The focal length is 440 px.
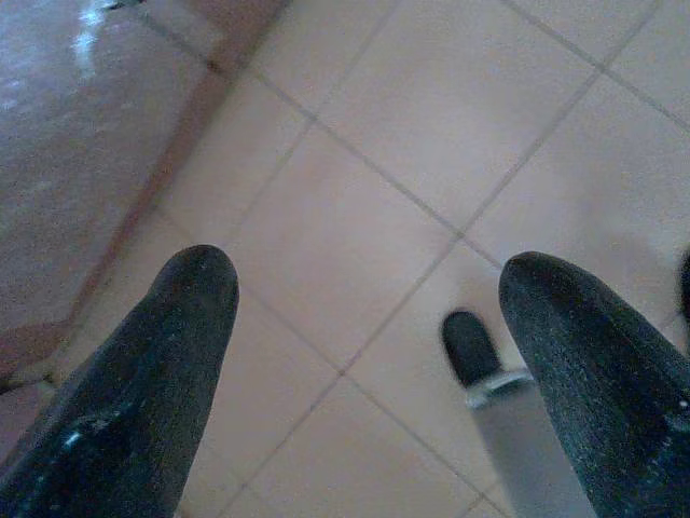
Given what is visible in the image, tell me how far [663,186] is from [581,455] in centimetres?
67.6

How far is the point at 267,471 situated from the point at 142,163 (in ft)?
1.787

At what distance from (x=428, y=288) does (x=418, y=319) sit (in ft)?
0.169

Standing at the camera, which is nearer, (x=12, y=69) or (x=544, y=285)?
(x=544, y=285)

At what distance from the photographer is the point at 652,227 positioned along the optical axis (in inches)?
23.95

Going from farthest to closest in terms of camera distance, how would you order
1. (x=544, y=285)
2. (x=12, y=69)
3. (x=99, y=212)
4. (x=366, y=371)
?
(x=366, y=371) > (x=99, y=212) > (x=12, y=69) > (x=544, y=285)

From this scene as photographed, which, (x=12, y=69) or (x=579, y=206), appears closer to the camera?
(x=12, y=69)

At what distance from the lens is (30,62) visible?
391 millimetres

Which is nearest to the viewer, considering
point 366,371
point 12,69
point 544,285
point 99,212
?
point 544,285

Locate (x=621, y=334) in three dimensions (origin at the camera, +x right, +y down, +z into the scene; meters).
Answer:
(0.042, 0.012, 0.067)

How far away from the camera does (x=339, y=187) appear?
0.702 meters

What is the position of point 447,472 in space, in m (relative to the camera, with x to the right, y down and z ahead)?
(0.156, 0.337, 0.685)

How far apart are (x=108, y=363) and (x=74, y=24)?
468 millimetres

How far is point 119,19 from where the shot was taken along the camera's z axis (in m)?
0.435

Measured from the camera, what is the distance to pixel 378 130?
2.245 feet

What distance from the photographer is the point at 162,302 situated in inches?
3.01

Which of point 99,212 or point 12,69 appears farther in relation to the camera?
point 99,212

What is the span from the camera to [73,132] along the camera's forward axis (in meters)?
0.472

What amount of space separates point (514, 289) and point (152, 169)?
0.639 meters

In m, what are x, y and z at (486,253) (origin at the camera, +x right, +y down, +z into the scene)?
(0.209, -0.008, 0.660)

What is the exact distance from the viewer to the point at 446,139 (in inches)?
26.08

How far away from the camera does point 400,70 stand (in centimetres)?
67.2

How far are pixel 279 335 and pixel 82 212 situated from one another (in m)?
0.344
